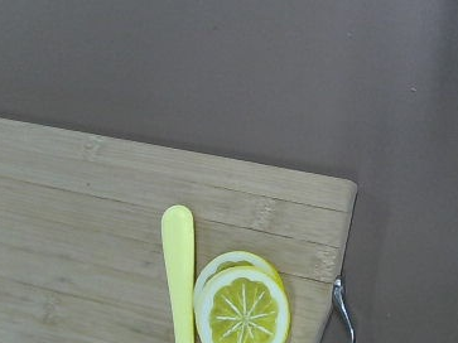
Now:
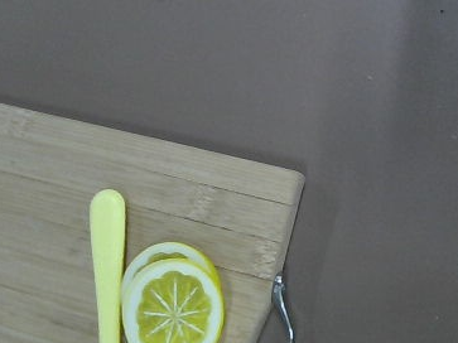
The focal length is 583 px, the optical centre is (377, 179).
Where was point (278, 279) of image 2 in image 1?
[337, 282]
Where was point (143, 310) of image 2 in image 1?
[215, 315]
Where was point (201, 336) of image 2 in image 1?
[270, 337]
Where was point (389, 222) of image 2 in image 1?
[438, 224]
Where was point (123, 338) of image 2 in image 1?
[197, 342]
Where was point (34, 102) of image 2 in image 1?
[104, 129]
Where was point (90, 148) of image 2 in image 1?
[158, 168]
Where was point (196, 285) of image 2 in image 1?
[263, 290]
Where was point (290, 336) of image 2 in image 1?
[351, 335]
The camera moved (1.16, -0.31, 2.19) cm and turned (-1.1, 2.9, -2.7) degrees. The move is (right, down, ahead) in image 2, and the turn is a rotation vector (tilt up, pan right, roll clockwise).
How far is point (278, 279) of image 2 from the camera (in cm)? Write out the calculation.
Same point in image 1: (337, 282)
Lens distortion: small
Without the rotation = (337, 282) rotated by (1.1, -2.9, 2.7) degrees = (303, 268)
Parallax in x = 303 - 278 = 25 px
Pixels from centre = 303 - 377 = -74 px
Depth = (focal length · move right - pixels from centre · move ahead) / parallax = (583 · 1.16 - (-74) · 2.19) / 25 = (676.28 - (-162.06)) / 25 = 838.34 / 25 = 33.5 cm
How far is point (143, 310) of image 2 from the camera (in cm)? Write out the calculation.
Same point in image 1: (215, 315)
Lens distortion: small
Without the rotation = (215, 315) rotated by (1.1, -2.9, 2.7) degrees = (177, 297)
Parallax in x = 177 - 143 = 34 px
Pixels from centre = 177 - 377 = -200 px
Depth = (focal length · move right - pixels from centre · move ahead) / parallax = (583 · 1.16 - (-200) · 2.19) / 34 = (676.28 - (-438)) / 34 = 1114.28 / 34 = 32.8 cm
